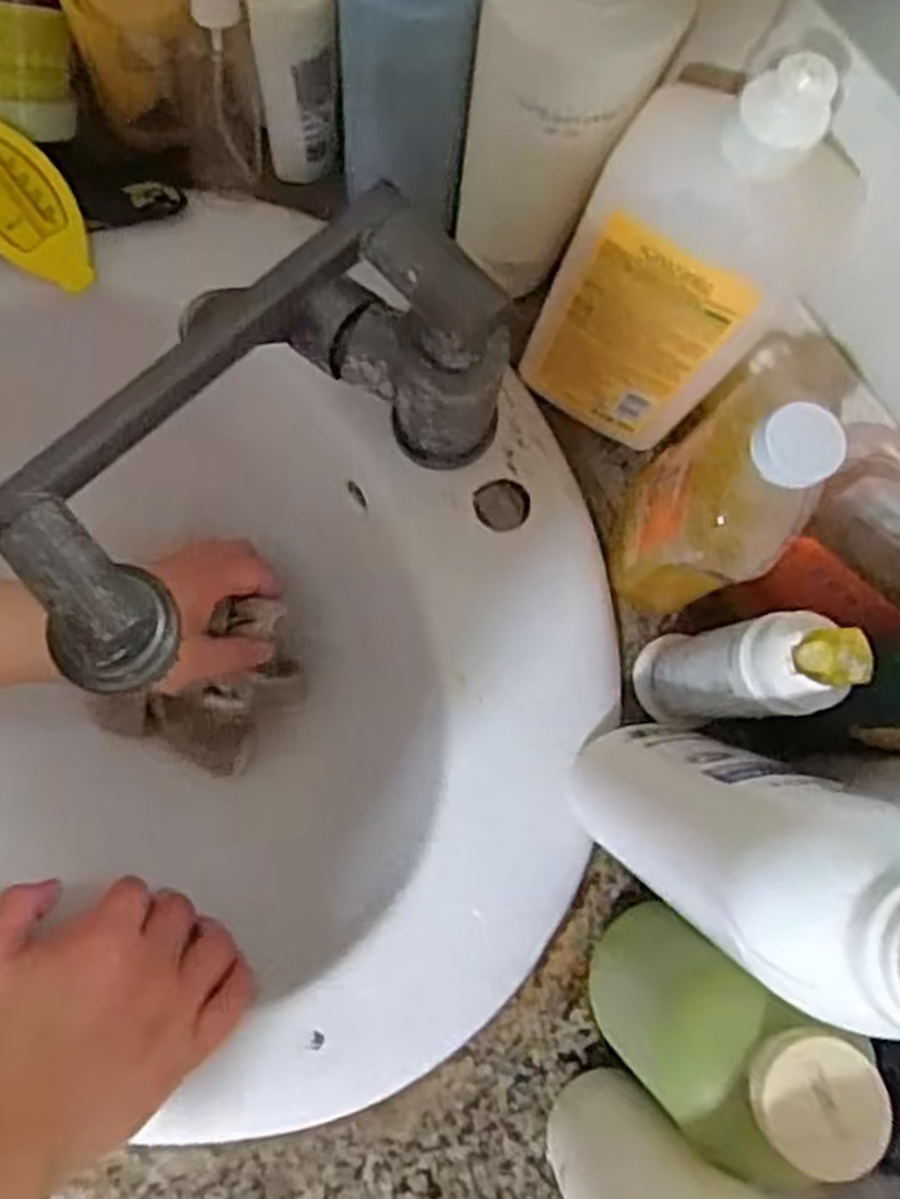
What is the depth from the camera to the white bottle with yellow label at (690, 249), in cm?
39.2
